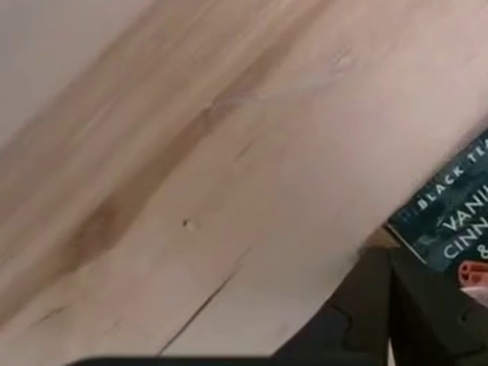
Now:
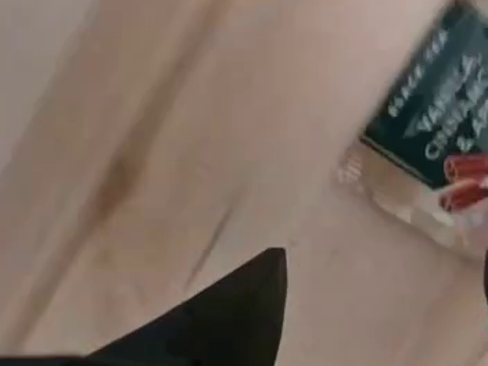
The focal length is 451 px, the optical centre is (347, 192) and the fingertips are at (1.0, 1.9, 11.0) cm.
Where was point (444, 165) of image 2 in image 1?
[459, 267]
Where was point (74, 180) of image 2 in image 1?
[45, 219]
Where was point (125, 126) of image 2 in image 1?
[121, 174]
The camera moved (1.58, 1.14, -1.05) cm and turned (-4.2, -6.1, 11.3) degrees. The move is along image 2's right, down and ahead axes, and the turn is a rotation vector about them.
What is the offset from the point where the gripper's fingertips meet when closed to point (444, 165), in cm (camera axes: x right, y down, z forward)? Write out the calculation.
Same point in image 1: (459, 267)
Lens distortion: small
Without the rotation = (459, 267) rotated by (4.2, 6.1, -11.3) degrees = (520, 207)
Shift in x = 520 - 444 = 76 px
Pixels from centre = 520 - 347 = 173 px
Depth = (focal length · move right - pixels from centre · move ahead) / shift = (451 · 1.58 - 173 · (-1.05)) / 76 = (712.58 - (-181.65)) / 76 = 894.23 / 76 = 11.8 cm
Right of the camera = (x - centre x) · depth / focal length = (444 - 347) · 11.8 / 451 = 2.5 cm
Down from the camera = (y - centre y) · depth / focal length = (165 - 192) · 11.8 / 451 = -0.7 cm
From the fingertips = (right, down, depth) - fingertips = (2.5, -0.7, 11.8) - (1.0, 1.9, 11.0) = (1.5, -2.6, 0.8) cm
Is that point where the fingertips would close? no
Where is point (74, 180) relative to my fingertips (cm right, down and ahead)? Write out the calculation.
Same point in image 1: (45, 219)
Lens distortion: small
Without the rotation = (45, 219) rotated by (4.2, 6.1, -11.3) degrees = (118, 236)
Shift in y = 236 - 180 = 56 px
Pixels from centre = 236 - 192 = 44 px
Depth = (focal length · move down - pixels from centre · move ahead) / shift = (451 · 1.14 - 44 · (-1.05)) / 56 = (514.14 - (-46.2)) / 56 = 560.34 / 56 = 10.0 cm
Right of the camera = (x - centre x) · depth / focal length = (74 - 347) · 10.0 / 451 = -6.1 cm
Down from the camera = (y - centre y) · depth / focal length = (180 - 192) · 10.0 / 451 = -0.3 cm
From the fingertips = (right, down, depth) - fingertips = (-6.1, -0.3, 10.0) - (1.0, 1.9, 11.0) = (-7.1, -2.2, -1.0) cm
Is that point where the fingertips would close? no
